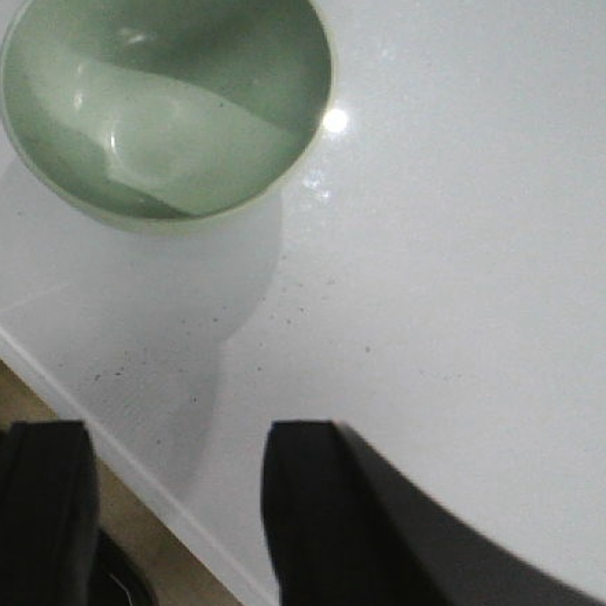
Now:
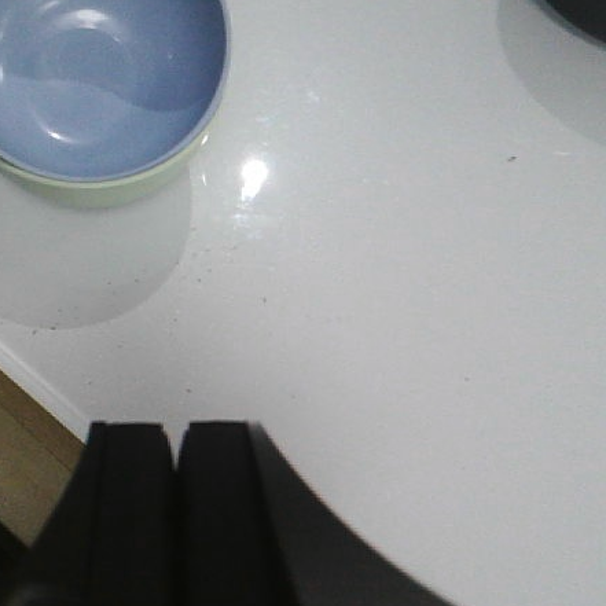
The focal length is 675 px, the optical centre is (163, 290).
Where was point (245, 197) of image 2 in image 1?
[342, 220]
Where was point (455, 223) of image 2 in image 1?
[604, 258]
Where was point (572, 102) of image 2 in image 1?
out of view
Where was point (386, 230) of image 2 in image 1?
[518, 264]
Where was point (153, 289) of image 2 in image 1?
[233, 329]
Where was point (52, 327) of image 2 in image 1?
[118, 371]
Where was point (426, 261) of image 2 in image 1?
[566, 305]
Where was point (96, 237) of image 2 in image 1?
[170, 265]
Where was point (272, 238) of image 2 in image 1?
[377, 271]
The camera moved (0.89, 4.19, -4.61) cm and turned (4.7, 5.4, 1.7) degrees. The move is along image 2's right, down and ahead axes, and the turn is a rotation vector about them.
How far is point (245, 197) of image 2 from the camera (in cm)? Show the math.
In image 1: (342, 220)
Lens distortion: small
With the camera's turn undone = (342, 220) rotated by (-4.7, -5.4, -1.7) degrees = (273, 272)
Shift in y = 272 − 197 = 75 px
Pixels from centre = 272 − 290 = -18 px
Depth = (focal length × move down − pixels from centre × move ahead) / shift = (675 × 4.19 − (-18) × (-4.61)) / 75 = (2828.25 − 82.98) / 75 = 2745.27 / 75 = 36.6 cm
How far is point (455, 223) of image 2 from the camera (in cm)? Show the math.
In image 1: (604, 258)
Lens distortion: small
With the camera's turn undone = (604, 258) rotated by (-4.7, -5.4, -1.7) degrees = (518, 302)
Shift in y = 302 − 223 = 79 px
Pixels from centre = 302 − 290 = 12 px
Depth = (focal length × move down − pixels from centre × move ahead) / shift = (675 × 4.19 − 12 × (-4.61)) / 79 = (2828.25 − (-55.32)) / 79 = 2883.57 / 79 = 36.5 cm
